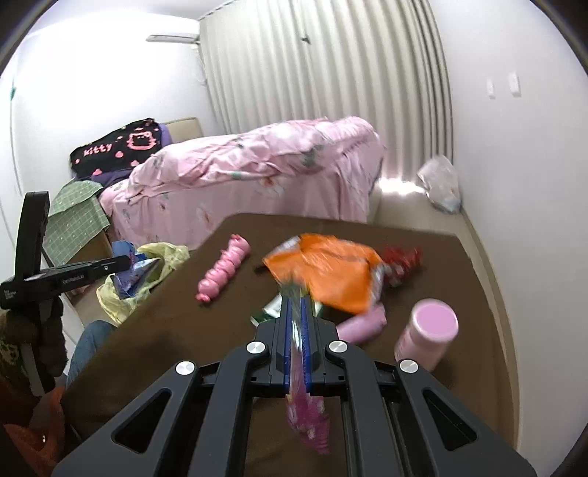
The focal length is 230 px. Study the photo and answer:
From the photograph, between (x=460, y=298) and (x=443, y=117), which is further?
(x=443, y=117)

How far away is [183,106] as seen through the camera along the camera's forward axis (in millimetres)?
2130

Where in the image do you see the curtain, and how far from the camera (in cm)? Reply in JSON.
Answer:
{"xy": [330, 73], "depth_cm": 177.2}

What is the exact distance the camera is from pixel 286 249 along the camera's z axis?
1.069 feet

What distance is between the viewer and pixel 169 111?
1.987 meters

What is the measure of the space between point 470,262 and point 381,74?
213.6cm

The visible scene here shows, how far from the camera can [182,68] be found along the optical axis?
76.43 inches

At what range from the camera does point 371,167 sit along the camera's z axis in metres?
1.054

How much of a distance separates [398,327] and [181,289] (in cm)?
32.7

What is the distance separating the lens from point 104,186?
1.318m

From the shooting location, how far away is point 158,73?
167.9cm

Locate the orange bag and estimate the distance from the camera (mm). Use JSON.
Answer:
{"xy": [330, 274], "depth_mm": 284}

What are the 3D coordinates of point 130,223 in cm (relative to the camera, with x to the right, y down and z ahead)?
(-105.0, -14.5, 117.4)

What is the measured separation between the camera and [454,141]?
5.120 ft

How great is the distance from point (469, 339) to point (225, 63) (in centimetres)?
321.6

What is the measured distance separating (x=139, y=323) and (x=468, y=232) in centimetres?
171.1

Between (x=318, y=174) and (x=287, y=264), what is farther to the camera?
(x=318, y=174)

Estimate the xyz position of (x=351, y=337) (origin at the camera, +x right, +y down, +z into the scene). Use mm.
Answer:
(60, 96, 222)

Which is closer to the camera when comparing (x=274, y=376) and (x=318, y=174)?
(x=274, y=376)
